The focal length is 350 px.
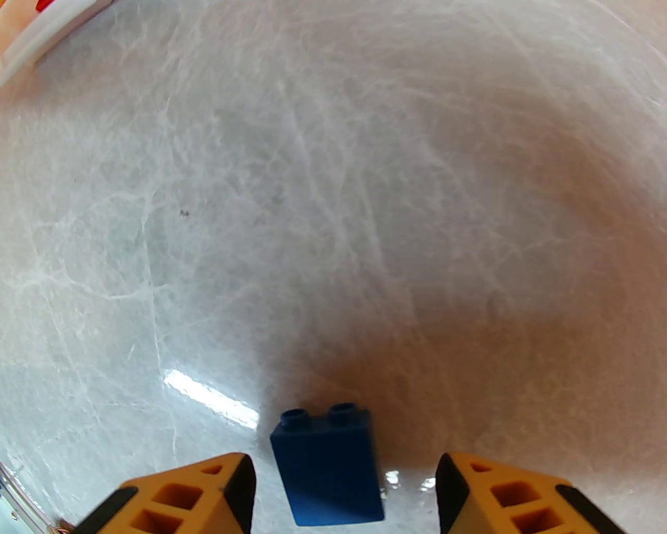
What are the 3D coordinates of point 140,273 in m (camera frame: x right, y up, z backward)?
(-0.080, 0.005, -0.125)

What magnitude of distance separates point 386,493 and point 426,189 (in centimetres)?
11.2

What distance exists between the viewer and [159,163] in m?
0.125

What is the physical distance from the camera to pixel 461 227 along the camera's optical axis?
0.371 ft

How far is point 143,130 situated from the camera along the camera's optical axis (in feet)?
0.417

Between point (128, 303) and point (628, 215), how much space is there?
0.704ft

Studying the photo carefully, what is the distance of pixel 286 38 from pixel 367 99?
0.165ft

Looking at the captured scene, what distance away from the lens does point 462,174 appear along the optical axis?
0.113m

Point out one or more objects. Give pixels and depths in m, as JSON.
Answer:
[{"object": "small blue brick", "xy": [325, 469], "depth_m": 0.100}]

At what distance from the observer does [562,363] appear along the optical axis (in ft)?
0.355

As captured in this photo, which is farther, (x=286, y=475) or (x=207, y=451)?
(x=207, y=451)

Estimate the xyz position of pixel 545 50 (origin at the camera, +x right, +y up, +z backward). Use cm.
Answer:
(9.6, 10.8, -10.8)

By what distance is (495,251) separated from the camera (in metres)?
0.112

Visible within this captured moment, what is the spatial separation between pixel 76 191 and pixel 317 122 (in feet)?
0.408

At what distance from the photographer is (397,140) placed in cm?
11.5

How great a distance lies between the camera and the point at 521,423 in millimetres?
110

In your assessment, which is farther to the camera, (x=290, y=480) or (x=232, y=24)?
(x=232, y=24)
